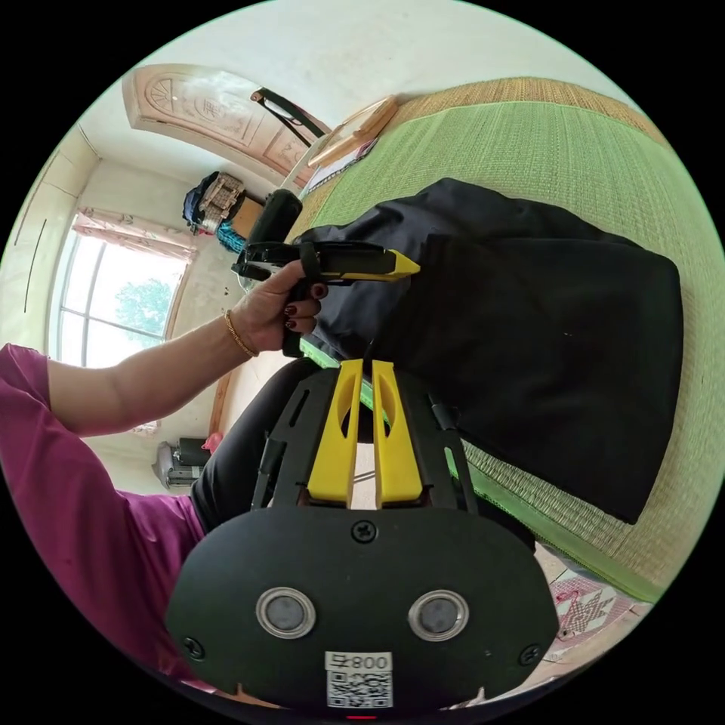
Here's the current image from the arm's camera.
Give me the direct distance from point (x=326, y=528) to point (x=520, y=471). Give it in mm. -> ~215 mm
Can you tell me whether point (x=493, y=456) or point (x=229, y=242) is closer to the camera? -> point (x=493, y=456)
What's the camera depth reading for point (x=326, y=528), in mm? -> ~44 mm
